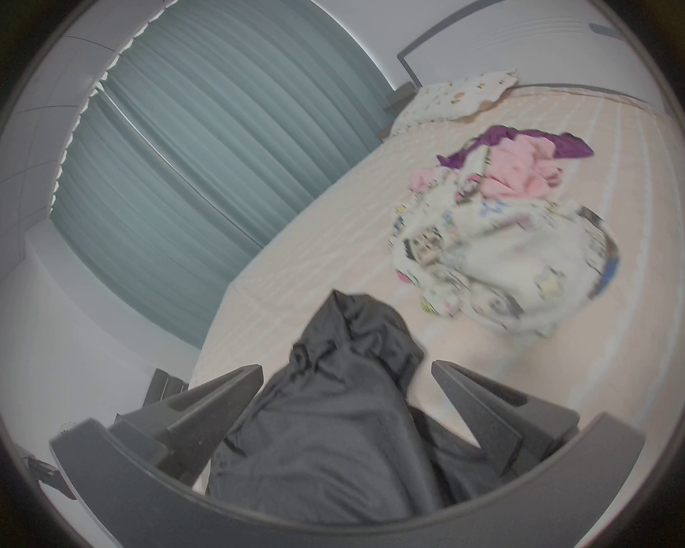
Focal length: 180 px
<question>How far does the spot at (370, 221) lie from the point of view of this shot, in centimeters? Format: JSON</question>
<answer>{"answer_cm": 45.2}</answer>
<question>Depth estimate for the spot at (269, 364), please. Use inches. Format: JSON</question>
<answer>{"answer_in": 13.6}</answer>
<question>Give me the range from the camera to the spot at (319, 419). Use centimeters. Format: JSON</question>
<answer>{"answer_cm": 19.9}</answer>
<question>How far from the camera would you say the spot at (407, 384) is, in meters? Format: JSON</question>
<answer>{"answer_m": 0.167}</answer>
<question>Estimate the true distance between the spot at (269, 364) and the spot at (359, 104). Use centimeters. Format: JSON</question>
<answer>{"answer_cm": 174.9}</answer>
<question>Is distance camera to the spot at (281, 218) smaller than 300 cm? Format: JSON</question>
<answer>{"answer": true}</answer>
